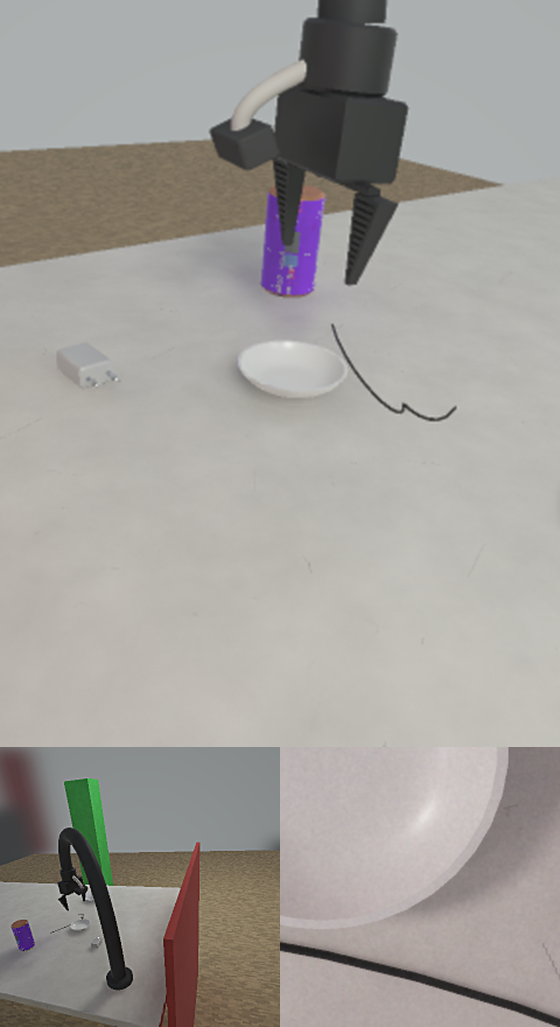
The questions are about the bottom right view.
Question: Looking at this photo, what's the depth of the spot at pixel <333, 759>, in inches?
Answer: 7.9 inches

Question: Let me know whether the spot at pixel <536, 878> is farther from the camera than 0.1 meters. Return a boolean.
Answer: true

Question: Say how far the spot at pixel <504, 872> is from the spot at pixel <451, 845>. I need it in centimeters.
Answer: 3.1 centimeters

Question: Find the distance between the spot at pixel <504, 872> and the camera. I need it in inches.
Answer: 8.9 inches

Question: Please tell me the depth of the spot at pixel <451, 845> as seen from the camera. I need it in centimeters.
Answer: 20.1 centimeters

